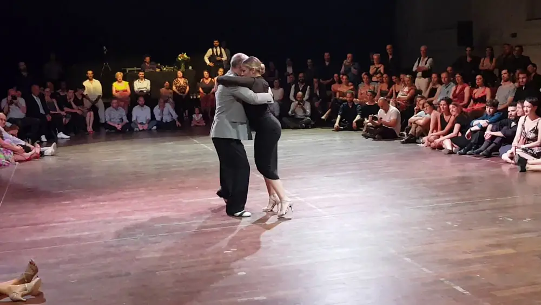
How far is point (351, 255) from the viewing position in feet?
11.6

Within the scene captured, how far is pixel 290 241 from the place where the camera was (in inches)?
151

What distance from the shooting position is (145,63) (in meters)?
13.2

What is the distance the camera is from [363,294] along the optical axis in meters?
2.91

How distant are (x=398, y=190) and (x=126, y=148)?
499 cm

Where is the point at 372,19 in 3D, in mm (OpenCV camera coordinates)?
(2567, -3336, 14852)

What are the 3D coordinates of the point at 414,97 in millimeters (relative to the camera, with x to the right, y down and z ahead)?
(2571, -974, 10523)

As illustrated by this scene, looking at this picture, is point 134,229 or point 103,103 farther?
point 103,103

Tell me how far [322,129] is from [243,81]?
23.1 ft

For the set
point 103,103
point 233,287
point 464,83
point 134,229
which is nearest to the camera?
point 233,287

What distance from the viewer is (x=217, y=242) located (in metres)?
3.88

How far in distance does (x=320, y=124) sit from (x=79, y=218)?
314 inches

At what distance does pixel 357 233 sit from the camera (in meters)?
3.99

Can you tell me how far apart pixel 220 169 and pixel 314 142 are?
4.63 meters

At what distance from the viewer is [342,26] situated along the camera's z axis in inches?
584

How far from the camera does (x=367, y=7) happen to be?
14805 mm

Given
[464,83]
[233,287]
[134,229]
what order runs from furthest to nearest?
[464,83]
[134,229]
[233,287]

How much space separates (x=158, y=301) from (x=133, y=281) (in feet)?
1.12

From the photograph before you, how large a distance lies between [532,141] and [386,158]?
1.67m

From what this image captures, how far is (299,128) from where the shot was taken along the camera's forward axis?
11578 millimetres

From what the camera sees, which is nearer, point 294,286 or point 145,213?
point 294,286

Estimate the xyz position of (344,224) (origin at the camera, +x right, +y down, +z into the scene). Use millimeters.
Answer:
(533, 515, 4227)
